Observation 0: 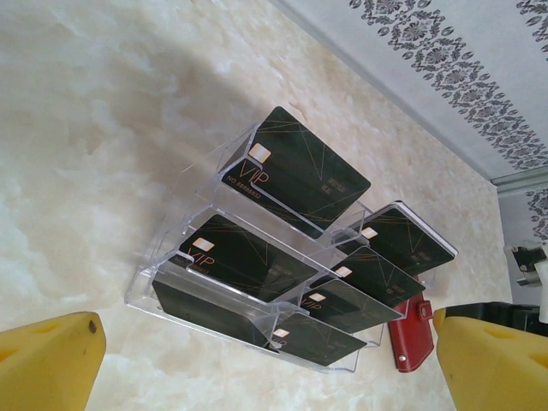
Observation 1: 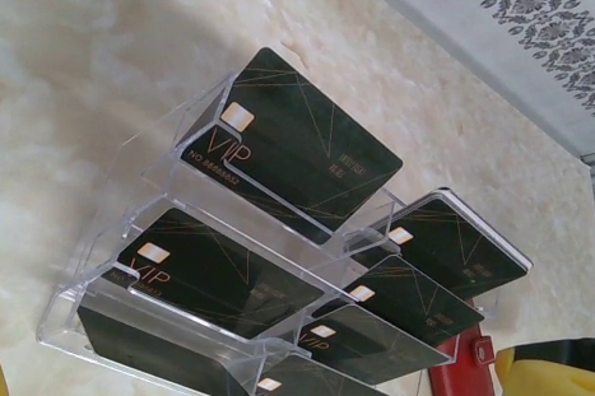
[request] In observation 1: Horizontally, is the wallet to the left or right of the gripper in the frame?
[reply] right
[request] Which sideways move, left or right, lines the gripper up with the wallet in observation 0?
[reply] right
